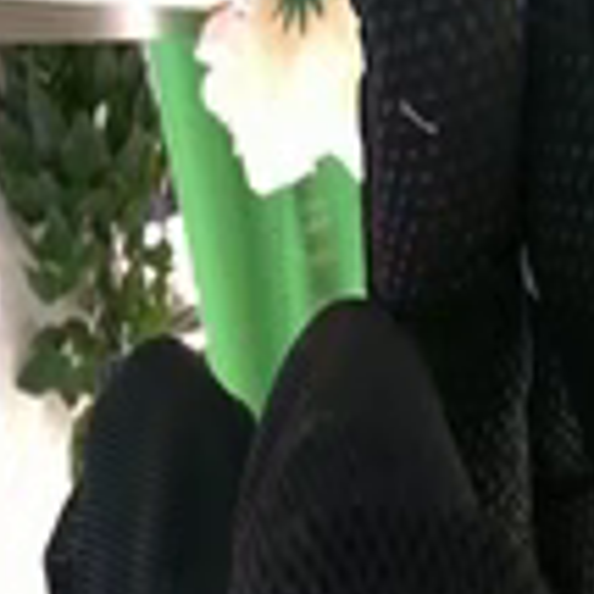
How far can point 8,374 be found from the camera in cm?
279.2

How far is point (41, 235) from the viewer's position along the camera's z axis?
2.82 m

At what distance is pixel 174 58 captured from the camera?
1.34 metres

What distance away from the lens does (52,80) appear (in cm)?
278.2

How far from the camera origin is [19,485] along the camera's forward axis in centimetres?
282.5

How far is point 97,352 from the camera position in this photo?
2.91 meters

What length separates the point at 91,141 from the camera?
9.104ft

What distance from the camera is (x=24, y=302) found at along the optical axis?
2.81 m
